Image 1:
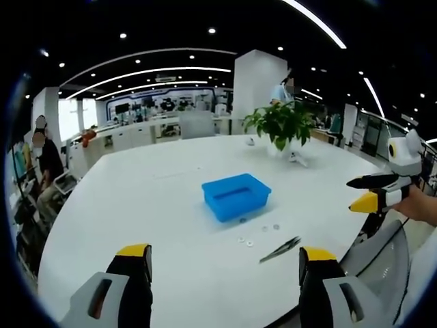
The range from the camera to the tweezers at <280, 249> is 11in.
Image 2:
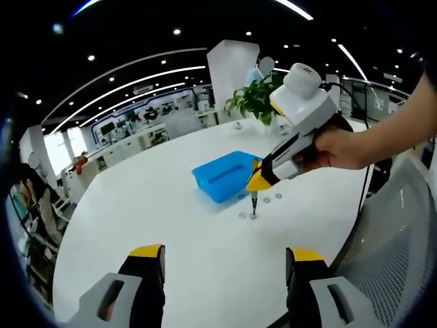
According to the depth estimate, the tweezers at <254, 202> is 10in from the camera.
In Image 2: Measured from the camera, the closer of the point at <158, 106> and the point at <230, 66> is the point at <230, 66>.
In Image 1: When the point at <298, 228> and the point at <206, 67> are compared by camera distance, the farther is the point at <206, 67>.
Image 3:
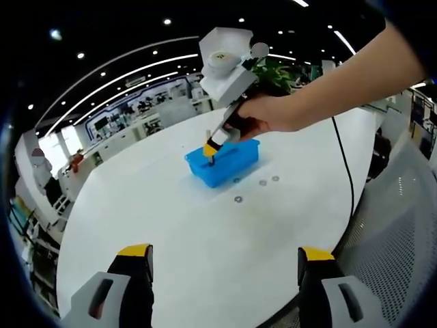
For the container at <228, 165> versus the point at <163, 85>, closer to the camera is the container at <228, 165>.
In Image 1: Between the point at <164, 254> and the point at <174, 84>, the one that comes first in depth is the point at <164, 254>.
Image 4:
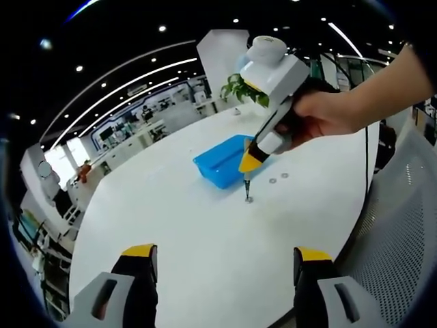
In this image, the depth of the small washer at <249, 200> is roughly 11in.
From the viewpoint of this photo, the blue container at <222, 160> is 17in away.
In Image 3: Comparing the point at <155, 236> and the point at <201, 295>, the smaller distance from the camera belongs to the point at <201, 295>.
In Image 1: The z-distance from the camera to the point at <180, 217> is 14in.
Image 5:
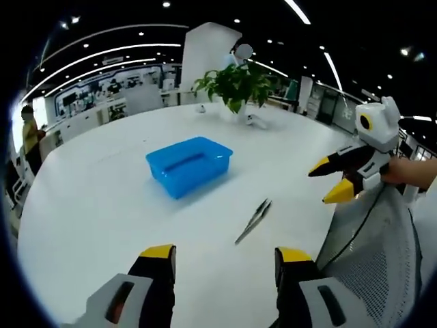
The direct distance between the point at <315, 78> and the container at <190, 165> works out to 249in.
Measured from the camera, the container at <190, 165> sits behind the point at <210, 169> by 2in.
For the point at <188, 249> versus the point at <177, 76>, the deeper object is the point at <177, 76>.
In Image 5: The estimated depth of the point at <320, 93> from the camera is 172in.
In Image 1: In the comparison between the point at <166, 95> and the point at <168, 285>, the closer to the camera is the point at <168, 285>.
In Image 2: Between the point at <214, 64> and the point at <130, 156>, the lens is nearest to the point at <130, 156>.
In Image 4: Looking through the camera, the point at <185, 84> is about 167in away.
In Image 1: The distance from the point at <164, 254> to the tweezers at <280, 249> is 10in.
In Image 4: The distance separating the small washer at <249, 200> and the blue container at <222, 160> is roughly 7in.
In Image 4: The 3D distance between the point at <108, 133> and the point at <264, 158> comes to 210in.
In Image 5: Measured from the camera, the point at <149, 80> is 85in away.
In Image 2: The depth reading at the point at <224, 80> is 106in.
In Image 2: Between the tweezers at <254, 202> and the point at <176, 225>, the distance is 7in.
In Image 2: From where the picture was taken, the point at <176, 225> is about 12in away.
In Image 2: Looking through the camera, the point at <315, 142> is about 6in away.
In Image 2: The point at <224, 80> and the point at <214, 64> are 24in apart.
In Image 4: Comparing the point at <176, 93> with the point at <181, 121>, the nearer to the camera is the point at <181, 121>.
